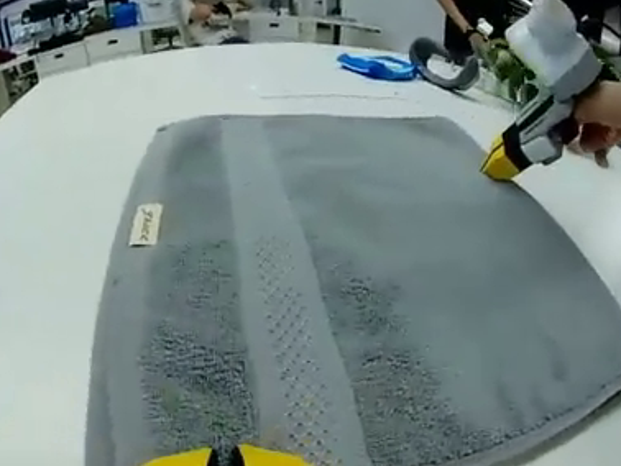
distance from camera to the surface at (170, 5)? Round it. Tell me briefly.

Looks like 243 cm.

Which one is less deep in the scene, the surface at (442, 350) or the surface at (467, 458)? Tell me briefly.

The surface at (467, 458), it seems.

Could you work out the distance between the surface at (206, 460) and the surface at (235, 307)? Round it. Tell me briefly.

Best guess: 8 cm.

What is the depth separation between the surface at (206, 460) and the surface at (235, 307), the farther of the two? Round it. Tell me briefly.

Close to 7 cm.

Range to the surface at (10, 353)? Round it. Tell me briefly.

It's about 12 cm away.

